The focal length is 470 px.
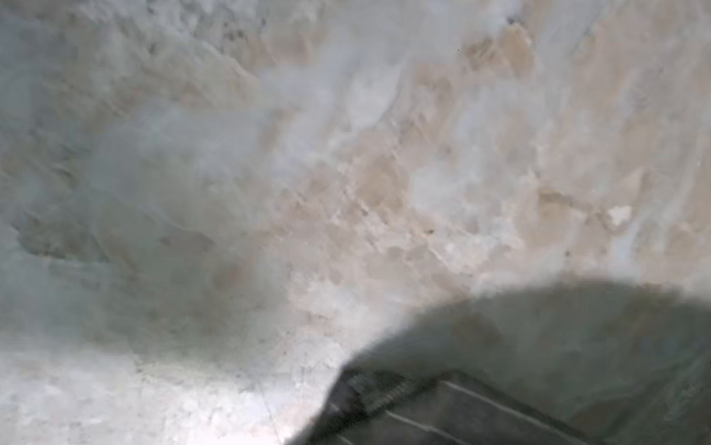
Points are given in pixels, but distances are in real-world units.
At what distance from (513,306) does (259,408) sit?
74 mm

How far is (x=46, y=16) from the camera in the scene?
3.10 inches

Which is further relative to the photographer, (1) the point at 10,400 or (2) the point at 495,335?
(2) the point at 495,335

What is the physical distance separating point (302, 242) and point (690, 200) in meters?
0.121

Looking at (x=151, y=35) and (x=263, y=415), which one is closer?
(x=151, y=35)

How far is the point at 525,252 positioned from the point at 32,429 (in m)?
0.124

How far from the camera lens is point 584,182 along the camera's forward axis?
0.430 ft

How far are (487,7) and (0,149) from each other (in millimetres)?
98

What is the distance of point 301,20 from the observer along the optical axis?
0.310 feet

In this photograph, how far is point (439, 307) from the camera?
0.122m

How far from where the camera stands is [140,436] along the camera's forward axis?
98 millimetres

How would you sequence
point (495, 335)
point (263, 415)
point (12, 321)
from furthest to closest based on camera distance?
1. point (495, 335)
2. point (263, 415)
3. point (12, 321)

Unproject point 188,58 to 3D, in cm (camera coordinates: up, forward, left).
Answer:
(2.7, 8.8, 3.0)

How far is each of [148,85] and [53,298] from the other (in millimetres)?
42

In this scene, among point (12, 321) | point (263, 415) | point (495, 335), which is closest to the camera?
point (12, 321)

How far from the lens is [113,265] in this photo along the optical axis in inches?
3.53

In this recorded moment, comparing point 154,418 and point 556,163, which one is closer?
point 154,418

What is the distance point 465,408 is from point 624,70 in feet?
0.295

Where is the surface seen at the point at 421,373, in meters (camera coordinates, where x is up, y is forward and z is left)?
(-0.039, 0.125, -0.018)

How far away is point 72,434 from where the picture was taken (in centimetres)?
9.3

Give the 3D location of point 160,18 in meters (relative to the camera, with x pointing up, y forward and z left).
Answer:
(0.032, 0.085, 0.034)

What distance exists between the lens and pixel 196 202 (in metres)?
0.093

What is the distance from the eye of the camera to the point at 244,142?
9.5cm
